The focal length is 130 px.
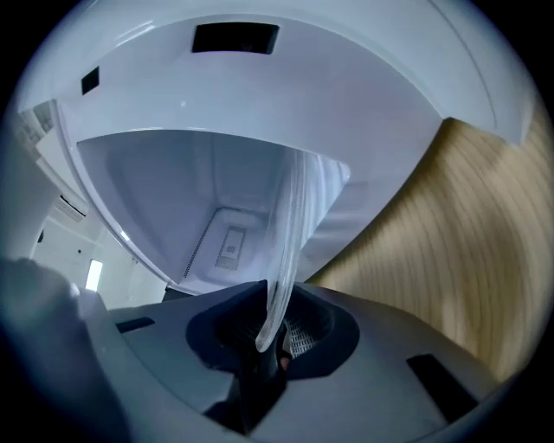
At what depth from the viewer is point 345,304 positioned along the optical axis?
0.06m

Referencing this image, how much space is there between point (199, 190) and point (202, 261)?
0.16 metres

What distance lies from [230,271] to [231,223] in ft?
0.41

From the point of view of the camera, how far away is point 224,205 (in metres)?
0.35

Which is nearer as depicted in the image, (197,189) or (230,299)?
(230,299)

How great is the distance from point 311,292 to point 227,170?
1.002 ft

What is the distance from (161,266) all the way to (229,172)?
242mm

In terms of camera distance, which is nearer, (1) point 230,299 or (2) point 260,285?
(1) point 230,299

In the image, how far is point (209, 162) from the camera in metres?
0.26

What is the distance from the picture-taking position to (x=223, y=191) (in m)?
0.33

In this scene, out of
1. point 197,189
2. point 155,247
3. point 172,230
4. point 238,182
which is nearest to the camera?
point 155,247

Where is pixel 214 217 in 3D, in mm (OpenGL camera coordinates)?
(-164, 3, -328)

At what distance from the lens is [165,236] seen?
0.586ft

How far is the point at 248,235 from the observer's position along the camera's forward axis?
332 mm

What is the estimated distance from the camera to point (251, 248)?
1.036 ft

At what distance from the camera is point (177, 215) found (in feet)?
0.68

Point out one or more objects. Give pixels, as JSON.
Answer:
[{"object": "clear glass turntable plate", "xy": [290, 233]}]

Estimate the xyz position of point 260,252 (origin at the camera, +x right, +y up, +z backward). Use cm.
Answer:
(-4.0, -8.2, -31.3)
